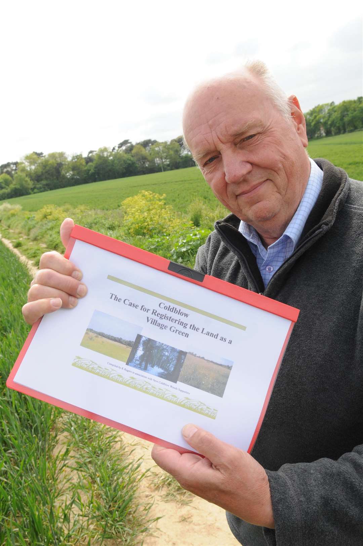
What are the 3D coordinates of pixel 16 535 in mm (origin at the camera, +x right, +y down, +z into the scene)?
(-944, 1504, 1989)

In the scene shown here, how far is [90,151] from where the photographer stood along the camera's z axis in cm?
6912

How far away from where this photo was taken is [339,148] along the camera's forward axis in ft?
89.2

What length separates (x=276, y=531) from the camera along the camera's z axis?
38.6 inches

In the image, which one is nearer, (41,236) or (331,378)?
(331,378)

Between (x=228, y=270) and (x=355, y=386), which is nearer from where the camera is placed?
(x=355, y=386)

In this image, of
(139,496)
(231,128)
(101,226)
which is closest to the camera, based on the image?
(231,128)

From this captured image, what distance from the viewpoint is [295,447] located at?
4.42 ft

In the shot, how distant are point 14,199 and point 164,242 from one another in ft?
182

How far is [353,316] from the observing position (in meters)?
1.19

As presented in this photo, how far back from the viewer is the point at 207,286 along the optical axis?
111 centimetres

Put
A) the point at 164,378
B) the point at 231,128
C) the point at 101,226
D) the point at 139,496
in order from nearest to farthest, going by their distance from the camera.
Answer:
the point at 164,378
the point at 231,128
the point at 139,496
the point at 101,226

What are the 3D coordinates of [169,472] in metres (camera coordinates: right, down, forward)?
(-0.04, 0.62, 1.08)

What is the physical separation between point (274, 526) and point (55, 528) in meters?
1.58

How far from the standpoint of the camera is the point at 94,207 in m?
27.1

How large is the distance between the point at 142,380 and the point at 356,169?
1897 centimetres

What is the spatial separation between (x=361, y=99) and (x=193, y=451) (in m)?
48.8

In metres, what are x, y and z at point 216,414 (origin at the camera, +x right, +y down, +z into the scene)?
(0.11, 0.44, 1.09)

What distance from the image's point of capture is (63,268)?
1.14 m

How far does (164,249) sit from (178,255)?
79cm

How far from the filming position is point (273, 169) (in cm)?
154

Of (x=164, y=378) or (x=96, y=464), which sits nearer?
(x=164, y=378)

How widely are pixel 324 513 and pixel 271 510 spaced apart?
5.8 inches
